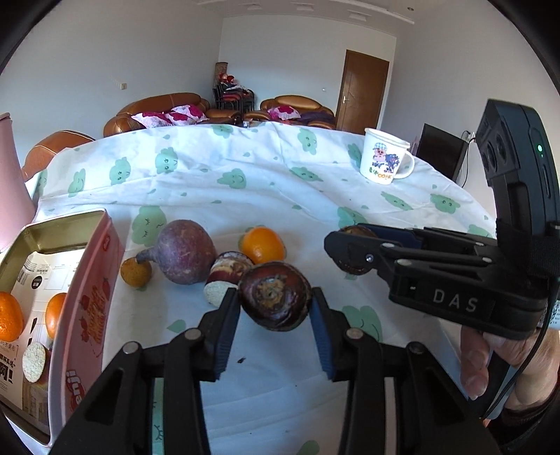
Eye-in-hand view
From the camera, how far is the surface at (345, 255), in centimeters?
Around 13.3 centimeters.
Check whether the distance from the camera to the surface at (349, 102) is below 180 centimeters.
no
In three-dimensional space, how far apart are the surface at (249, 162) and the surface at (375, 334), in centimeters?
Roughly 32.5 centimeters.
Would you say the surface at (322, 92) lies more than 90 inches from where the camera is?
yes
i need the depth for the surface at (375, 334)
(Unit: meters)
Maybe 0.139 meters.
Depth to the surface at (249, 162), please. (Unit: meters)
0.359 meters or so.
